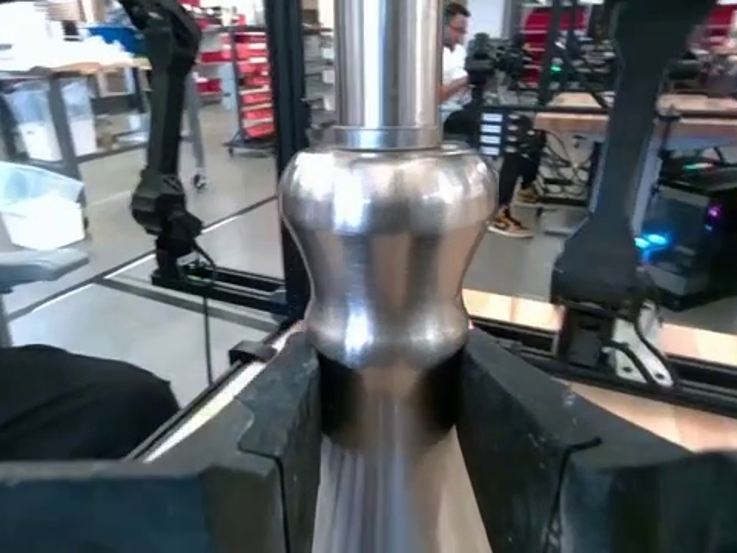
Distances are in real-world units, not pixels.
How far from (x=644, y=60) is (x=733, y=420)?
1.211 ft

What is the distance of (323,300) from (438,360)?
2.3 cm

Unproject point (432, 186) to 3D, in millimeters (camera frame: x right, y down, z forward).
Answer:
(10, -14, 77)

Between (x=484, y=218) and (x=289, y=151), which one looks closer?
(x=484, y=218)

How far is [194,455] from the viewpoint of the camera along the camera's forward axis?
55 millimetres

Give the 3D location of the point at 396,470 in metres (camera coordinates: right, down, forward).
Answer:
(0.005, 0.035, 0.090)

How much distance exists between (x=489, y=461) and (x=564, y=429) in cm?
2.1

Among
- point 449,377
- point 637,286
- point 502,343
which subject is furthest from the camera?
point 502,343

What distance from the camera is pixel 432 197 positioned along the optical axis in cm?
7.7

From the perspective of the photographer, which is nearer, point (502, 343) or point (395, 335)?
point (395, 335)

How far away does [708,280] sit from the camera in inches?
82.99

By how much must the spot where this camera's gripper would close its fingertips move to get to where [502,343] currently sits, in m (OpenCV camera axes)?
(0.173, 0.070, 0.554)

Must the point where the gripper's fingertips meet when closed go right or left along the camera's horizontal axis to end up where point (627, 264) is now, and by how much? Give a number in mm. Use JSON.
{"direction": "right", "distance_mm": 248}

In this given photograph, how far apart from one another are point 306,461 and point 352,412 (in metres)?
0.014

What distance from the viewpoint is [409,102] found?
7.9 centimetres

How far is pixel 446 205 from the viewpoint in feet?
0.256

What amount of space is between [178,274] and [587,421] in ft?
2.580

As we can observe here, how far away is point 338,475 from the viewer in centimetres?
9.3

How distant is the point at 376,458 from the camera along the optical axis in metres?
0.090

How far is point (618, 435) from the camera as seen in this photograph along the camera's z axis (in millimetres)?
64

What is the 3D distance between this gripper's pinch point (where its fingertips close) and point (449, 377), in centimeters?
2.2

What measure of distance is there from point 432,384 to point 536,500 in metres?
0.026

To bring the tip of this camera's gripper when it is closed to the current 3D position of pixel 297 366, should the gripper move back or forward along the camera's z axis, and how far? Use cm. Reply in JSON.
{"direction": "back", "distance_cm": 2.7}

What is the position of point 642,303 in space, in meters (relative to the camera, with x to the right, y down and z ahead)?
(0.266, 0.026, 0.496)

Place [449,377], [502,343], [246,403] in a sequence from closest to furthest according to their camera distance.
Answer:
[246,403], [449,377], [502,343]

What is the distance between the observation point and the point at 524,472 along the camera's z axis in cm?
7.1

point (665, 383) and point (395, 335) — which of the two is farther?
point (665, 383)
